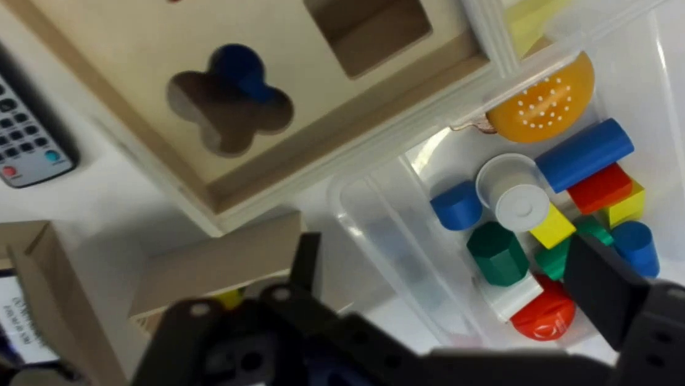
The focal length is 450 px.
farther of the point at x=58, y=219 and the point at x=181, y=303 ... point at x=58, y=219
measured depth of the point at x=468, y=180 (centimetres) ... 36
Euclidean distance the point at x=256, y=205 to the point at x=463, y=352 (centimetres) ... 11
straight-line distance the point at x=181, y=303 to the point at x=157, y=193 (centimetres) ... 25
